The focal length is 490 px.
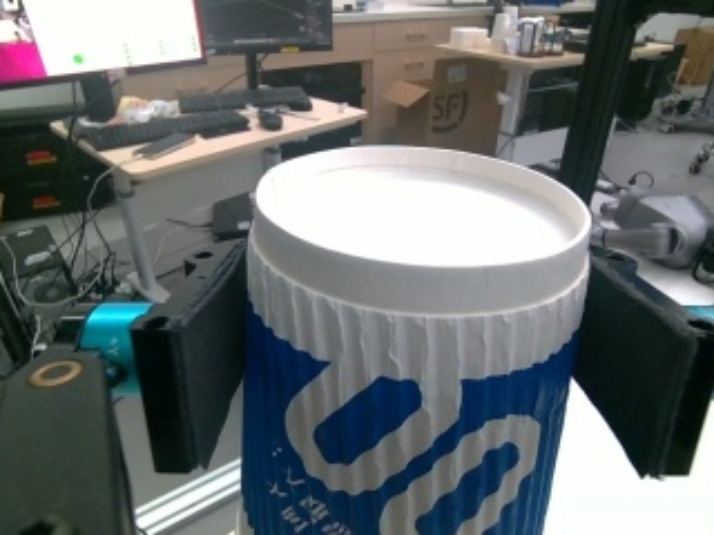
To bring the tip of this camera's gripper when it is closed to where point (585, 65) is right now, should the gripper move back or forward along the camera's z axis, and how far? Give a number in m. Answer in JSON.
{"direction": "forward", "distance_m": 1.118}

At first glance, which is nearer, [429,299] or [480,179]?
[429,299]

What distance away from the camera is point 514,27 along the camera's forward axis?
2016mm

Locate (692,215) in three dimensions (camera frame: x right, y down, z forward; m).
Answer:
(1.246, -0.194, 1.774)

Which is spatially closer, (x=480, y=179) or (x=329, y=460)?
(x=329, y=460)

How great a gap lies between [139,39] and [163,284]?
2.798 feet

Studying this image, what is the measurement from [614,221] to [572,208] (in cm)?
220.7

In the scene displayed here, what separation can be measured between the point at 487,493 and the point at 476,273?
0.038 meters

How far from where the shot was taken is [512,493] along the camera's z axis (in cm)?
8.0

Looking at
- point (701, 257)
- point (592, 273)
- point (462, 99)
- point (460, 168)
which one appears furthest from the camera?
point (462, 99)

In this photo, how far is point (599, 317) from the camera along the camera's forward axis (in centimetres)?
8.7

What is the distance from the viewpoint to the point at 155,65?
1.406 m

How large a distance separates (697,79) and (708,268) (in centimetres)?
333.7

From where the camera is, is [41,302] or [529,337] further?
[41,302]

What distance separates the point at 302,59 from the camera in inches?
95.10

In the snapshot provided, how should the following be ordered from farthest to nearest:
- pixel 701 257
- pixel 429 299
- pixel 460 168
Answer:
pixel 701 257, pixel 460 168, pixel 429 299

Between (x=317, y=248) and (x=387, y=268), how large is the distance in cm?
1.1

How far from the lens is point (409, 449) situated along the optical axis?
0.073 metres

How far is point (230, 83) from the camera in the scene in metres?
2.064

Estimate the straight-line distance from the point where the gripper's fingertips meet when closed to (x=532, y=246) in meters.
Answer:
0.041

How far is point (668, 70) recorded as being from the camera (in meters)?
3.593

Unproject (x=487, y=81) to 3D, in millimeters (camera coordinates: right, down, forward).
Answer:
(666, -950, 2456)

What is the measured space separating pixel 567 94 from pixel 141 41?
181.2 cm

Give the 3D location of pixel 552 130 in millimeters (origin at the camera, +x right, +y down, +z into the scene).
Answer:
(919, -646, 2265)

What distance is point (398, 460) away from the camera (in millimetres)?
74

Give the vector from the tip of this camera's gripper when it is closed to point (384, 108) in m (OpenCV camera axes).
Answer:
(0.153, -0.936, 2.703)

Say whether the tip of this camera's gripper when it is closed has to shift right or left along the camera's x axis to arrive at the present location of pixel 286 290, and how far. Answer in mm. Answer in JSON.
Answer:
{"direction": "left", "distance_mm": 21}
